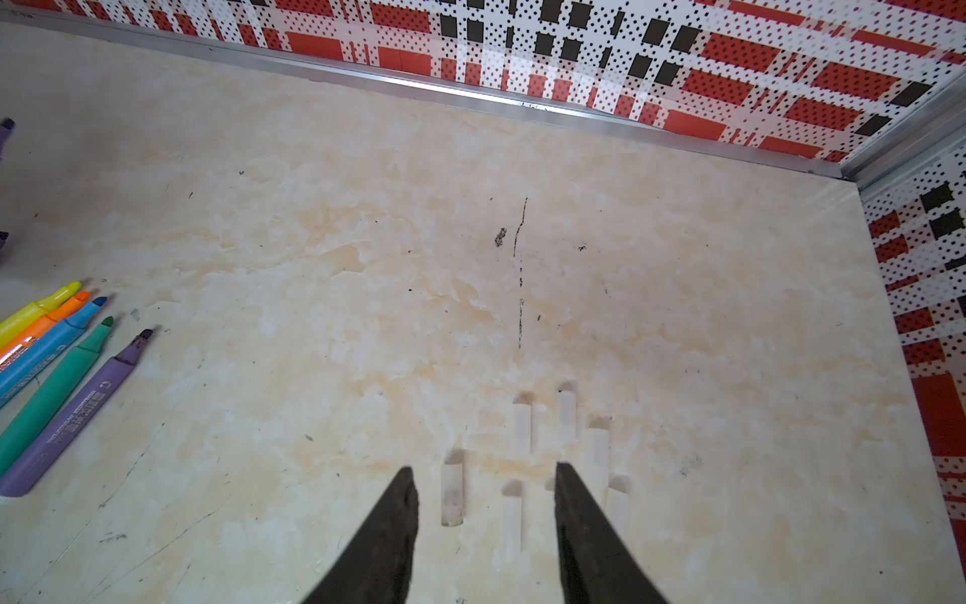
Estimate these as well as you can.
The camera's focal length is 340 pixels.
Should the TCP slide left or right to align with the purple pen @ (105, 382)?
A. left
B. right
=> A. left
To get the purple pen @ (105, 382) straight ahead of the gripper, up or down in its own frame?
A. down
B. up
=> A. down
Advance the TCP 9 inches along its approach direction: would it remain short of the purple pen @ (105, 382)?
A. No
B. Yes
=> A. No
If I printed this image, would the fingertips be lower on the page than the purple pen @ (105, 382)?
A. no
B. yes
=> B. yes
